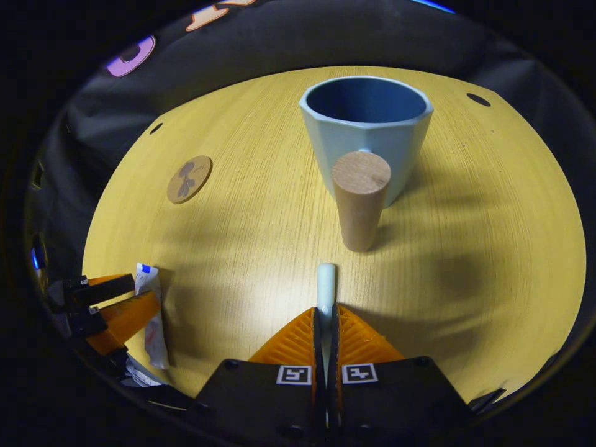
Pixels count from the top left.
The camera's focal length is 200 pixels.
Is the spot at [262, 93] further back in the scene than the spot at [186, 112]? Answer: No
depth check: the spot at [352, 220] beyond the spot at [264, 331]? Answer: No
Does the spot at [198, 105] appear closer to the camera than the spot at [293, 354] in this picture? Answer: No
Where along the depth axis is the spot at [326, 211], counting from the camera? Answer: 6.9 inches
